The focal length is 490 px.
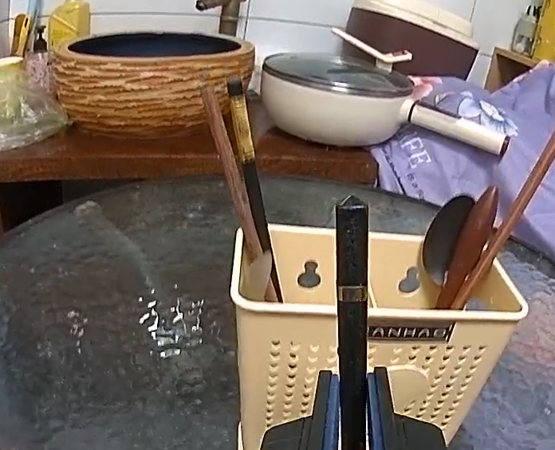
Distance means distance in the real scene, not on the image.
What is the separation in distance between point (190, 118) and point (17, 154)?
0.30 meters

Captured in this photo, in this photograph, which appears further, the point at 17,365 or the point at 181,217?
the point at 181,217

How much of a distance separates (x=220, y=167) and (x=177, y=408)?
1.624 feet

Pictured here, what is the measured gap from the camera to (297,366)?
0.734ft

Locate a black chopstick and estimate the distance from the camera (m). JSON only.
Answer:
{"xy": [352, 327], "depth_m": 0.099}

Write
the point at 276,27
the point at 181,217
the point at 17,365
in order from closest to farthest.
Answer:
the point at 17,365 < the point at 181,217 < the point at 276,27

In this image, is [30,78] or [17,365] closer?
[17,365]

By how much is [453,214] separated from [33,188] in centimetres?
82.6

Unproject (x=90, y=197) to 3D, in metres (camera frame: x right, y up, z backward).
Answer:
(-0.252, 0.038, -0.623)

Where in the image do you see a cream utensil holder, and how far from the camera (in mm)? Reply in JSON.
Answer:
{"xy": [438, 356], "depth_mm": 222}

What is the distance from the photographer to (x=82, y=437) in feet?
1.00

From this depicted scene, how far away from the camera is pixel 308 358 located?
220mm

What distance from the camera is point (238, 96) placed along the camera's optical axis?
0.23 meters

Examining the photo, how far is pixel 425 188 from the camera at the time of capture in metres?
0.83

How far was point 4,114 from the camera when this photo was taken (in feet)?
2.41

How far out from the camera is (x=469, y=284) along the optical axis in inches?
9.97

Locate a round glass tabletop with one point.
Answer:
(37, 397)

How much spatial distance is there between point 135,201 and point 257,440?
1.418ft

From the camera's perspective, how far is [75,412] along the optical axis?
0.32 m

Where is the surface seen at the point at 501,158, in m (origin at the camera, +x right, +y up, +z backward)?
(0.384, 0.120, -0.779)
